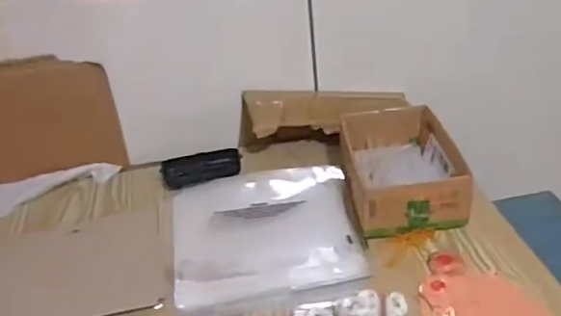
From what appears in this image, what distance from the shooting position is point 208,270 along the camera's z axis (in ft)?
2.15

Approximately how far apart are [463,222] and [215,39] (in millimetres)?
413

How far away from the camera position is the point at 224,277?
0.65 metres

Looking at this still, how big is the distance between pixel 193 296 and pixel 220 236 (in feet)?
0.29

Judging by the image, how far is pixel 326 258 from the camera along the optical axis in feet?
2.15

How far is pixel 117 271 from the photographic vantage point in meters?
0.67

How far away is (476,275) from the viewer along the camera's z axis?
0.62m

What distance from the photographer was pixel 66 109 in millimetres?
879

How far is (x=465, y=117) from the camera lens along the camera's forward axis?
97.3cm

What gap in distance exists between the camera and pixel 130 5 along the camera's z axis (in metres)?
0.77

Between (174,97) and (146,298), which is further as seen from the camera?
(174,97)

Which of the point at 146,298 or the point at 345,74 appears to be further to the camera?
the point at 345,74

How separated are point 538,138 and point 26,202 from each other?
31.47 inches

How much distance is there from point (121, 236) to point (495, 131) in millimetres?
622

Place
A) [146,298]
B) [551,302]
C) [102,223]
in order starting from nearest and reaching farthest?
1. [551,302]
2. [146,298]
3. [102,223]

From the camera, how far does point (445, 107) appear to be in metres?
0.97

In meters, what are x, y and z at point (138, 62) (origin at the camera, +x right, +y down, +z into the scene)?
(-0.194, -0.131, 0.805)

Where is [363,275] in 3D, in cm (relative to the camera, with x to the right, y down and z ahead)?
(9.0, 12.6, 63.5)

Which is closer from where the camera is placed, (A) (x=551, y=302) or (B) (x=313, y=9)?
(A) (x=551, y=302)

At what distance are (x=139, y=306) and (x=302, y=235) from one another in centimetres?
19.7

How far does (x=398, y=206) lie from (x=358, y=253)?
0.07 meters

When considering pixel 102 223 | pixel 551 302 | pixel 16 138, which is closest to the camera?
pixel 551 302

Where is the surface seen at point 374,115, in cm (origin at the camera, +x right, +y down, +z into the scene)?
(13.0, -5.9, 81.3)
